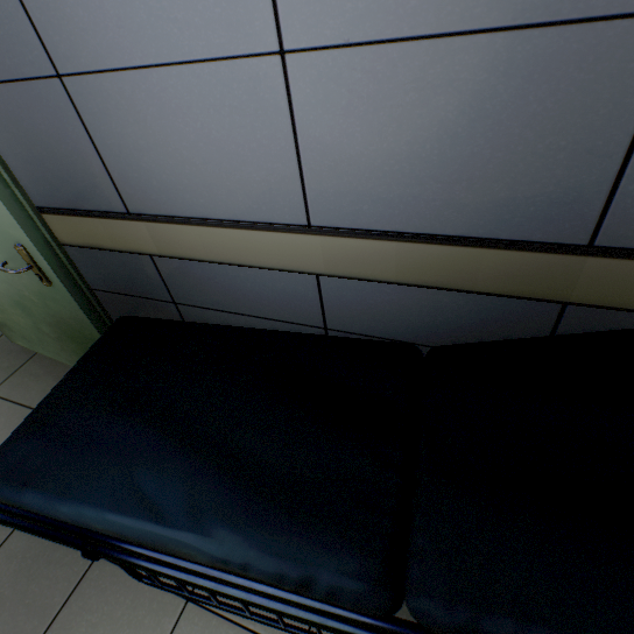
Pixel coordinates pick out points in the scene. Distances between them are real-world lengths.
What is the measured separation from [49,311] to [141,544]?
1.57 m

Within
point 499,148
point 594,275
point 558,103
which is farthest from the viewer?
point 594,275

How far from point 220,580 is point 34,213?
1.52m

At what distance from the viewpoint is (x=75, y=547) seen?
107 cm

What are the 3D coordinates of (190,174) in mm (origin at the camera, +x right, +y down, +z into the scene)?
(-444, -498, 1317)

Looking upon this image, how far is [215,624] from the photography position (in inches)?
55.2

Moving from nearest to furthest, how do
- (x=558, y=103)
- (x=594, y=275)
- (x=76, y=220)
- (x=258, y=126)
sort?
(x=558, y=103) → (x=594, y=275) → (x=258, y=126) → (x=76, y=220)

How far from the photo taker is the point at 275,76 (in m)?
1.01

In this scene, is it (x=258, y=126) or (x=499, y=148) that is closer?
(x=499, y=148)

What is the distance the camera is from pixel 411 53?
871mm

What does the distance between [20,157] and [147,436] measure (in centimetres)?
134

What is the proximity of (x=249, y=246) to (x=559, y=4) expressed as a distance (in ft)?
3.33

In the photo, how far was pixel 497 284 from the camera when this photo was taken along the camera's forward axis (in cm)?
112

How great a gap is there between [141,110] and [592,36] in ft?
3.95

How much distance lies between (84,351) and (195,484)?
1.63 metres

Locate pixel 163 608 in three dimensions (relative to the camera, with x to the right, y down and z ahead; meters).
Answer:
(-0.62, 1.17, 1.46)

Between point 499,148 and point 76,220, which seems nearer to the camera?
point 499,148

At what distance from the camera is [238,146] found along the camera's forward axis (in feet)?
3.87

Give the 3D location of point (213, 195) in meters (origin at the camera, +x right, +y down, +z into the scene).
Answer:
(-0.37, -0.43, 1.34)

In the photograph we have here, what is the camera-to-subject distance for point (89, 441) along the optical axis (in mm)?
1127

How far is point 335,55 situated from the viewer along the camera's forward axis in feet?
3.04

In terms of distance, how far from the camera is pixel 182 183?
4.45ft
